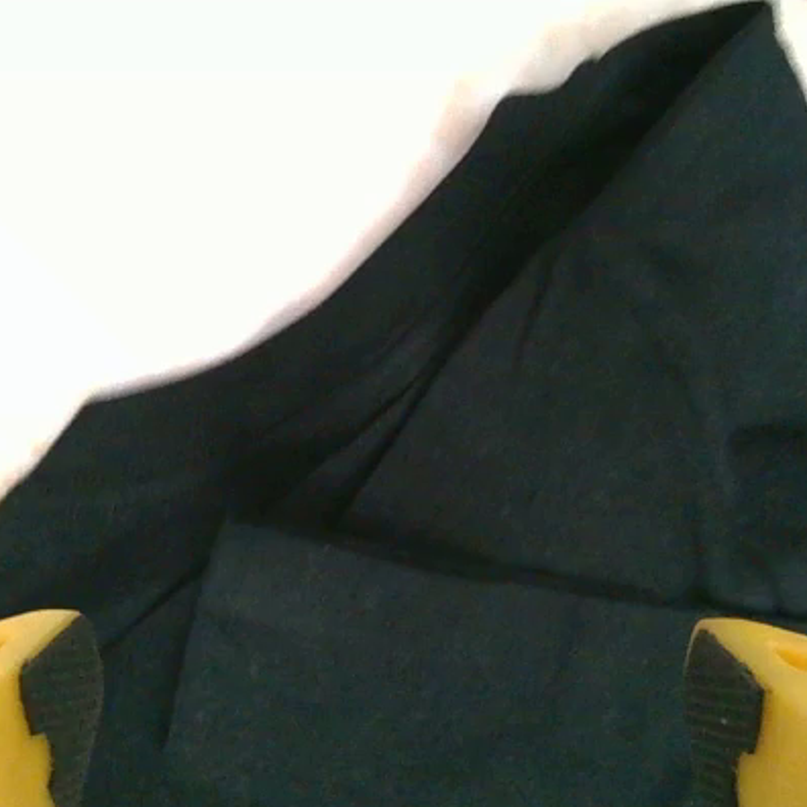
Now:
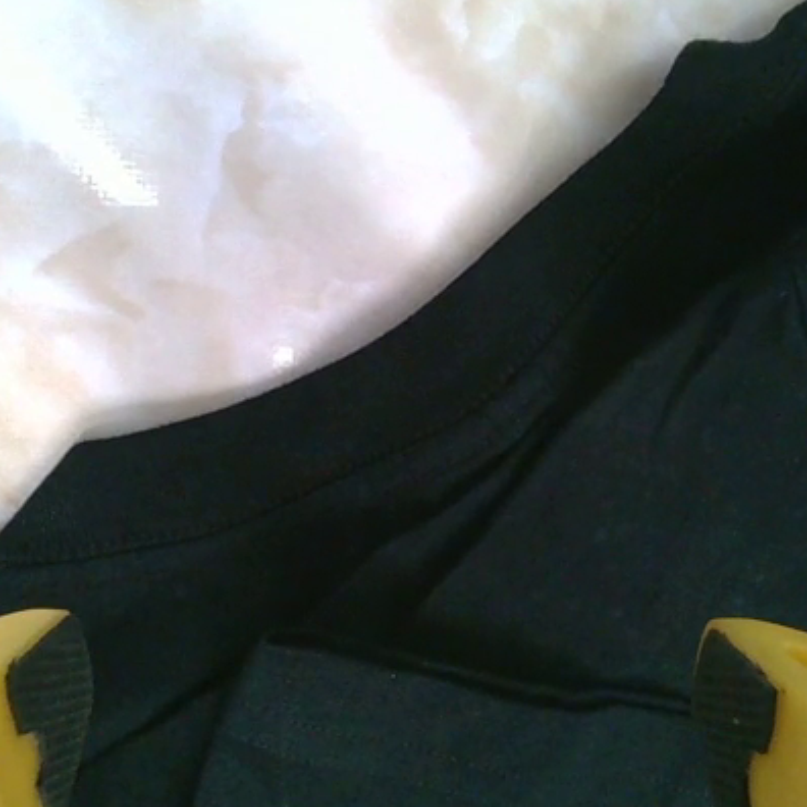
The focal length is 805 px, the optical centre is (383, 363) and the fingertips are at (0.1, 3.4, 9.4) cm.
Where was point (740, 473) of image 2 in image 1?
[585, 395]
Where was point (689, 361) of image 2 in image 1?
[530, 310]
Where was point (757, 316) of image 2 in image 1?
[570, 269]
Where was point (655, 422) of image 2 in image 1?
[513, 359]
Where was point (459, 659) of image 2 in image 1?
[384, 549]
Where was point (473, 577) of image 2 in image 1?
[388, 483]
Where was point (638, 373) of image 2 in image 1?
[492, 322]
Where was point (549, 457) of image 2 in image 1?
[436, 389]
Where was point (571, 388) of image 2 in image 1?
[450, 339]
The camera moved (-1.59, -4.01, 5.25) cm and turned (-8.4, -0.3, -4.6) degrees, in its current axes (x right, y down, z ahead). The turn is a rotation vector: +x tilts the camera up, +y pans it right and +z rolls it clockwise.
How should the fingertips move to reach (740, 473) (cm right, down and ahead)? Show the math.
Match in image 1: (585, 395)
Lens distortion: small
Without the rotation = (585, 395) rotated by (8.4, 0.3, 4.6) degrees = (592, 293)
Parallax in y = 293 − 473 = -180 px
Pixels from centre = 293 − 363 = -70 px
Depth = (focal length × move down − pixels from centre × move ahead) ÷ parallax = (805 × (-4.01) − (-70) × 5.25) ÷ (-180) = (-3228.05 − (-367.5)) ÷ (-180) = -2860.55 ÷ (-180) = 15.9 cm
Right of the camera = (x − centre x) × depth ÷ focal length = (740 − 383) × 15.9 ÷ 805 = 7.1 cm
Down from the camera = (y − centre y) × depth ÷ focal length = (473 − 363) × 15.9 ÷ 805 = 2.2 cm
Offset = (right, down, depth) − fingertips = (7.1, 2.2, 15.9) − (0.1, 3.4, 9.4) = (7.0, -1.2, 6.5) cm
Is that point where the fingertips would close? no
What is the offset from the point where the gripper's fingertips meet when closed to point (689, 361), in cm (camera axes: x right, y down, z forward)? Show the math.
Match in image 1: (530, 310)
Lens distortion: small
Without the rotation = (530, 310) rotated by (8.4, 0.3, 4.6) degrees = (546, 202)
Parallax in y = 202 − 361 = -159 px
Pixels from centre = 202 − 363 = -161 px
Depth = (focal length × move down − pixels from centre × move ahead) ÷ parallax = (805 × (-4.01) − (-161) × 5.25) ÷ (-159) = (-3228.05 − (-845.25)) ÷ (-159) = -2382.8 ÷ (-159) = 15.0 cm
Right of the camera = (x − centre x) × depth ÷ focal length = (689 − 383) × 15.0 ÷ 805 = 5.7 cm
Down from the camera = (y − centre y) × depth ÷ focal length = (361 − 363) × 15.0 ÷ 805 = 0.0 cm
Offset = (right, down, depth) − fingertips = (5.7, 0.0, 15.0) − (0.1, 3.4, 9.4) = (5.6, -3.4, 5.6) cm
Is that point where the fingertips would close? no
